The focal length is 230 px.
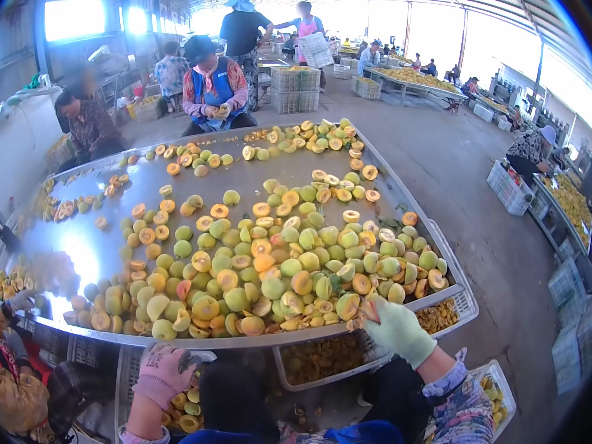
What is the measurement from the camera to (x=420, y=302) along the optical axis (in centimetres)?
50.4

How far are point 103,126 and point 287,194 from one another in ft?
4.86

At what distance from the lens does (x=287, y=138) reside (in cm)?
106.3

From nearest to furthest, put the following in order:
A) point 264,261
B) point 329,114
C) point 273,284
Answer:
point 273,284 → point 264,261 → point 329,114

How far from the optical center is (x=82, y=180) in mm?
943

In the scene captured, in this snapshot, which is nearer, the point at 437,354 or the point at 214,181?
the point at 437,354

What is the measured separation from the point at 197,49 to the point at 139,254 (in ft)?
3.95

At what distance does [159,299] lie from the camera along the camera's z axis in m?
0.44

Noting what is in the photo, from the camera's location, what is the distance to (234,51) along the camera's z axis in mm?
1963

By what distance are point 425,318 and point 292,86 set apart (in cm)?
248.9

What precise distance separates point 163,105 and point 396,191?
3.27 meters

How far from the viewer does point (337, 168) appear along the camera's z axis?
0.99 m

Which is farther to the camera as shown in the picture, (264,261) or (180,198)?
(180,198)

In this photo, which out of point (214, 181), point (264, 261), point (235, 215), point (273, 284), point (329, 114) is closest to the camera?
point (273, 284)

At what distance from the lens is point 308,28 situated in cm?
253.5

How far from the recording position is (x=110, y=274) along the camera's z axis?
0.52m

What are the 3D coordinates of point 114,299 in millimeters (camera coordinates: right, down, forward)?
(-496, 220, 450)

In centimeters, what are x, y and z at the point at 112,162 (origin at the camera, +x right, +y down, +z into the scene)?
(-111.8, -36.9, 101.6)

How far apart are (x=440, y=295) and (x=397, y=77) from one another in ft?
13.54

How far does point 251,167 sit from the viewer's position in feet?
3.20

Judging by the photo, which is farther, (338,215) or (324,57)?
(324,57)

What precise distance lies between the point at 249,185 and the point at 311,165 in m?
0.30

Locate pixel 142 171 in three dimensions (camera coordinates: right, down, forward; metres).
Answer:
(-0.779, -0.258, 0.946)
